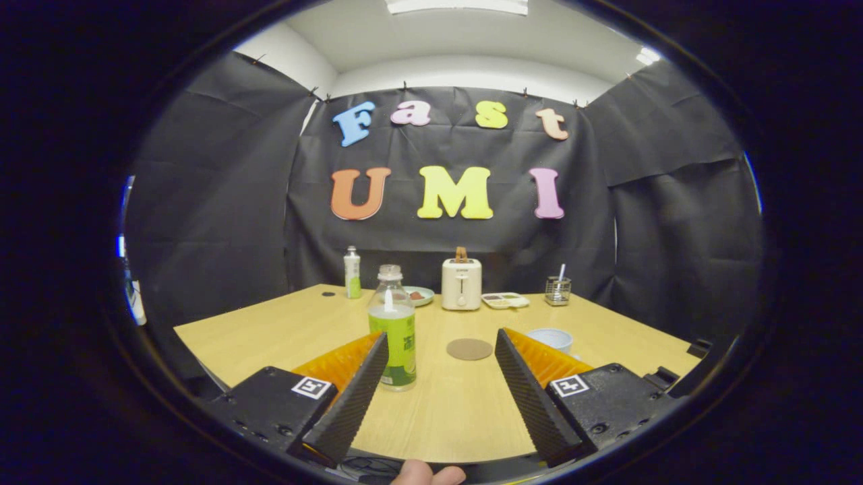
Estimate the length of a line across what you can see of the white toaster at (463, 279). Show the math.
Actual span ≈ 12.7 cm
Opposite edges: (441, 279), (481, 279)
Span in pixels = 481 - 441 = 40 px
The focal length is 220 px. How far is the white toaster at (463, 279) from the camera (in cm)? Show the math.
Depth = focal length * actual span / span in pixels = 220 * 12.7 / 40 = 69.8 cm
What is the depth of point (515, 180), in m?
0.97
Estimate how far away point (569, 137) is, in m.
0.94
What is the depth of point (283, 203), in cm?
93.4
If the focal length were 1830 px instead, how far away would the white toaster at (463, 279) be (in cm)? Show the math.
Depth = focal length * actual span / span in pixels = 1830 * 12.7 / 40 = 581.0 cm
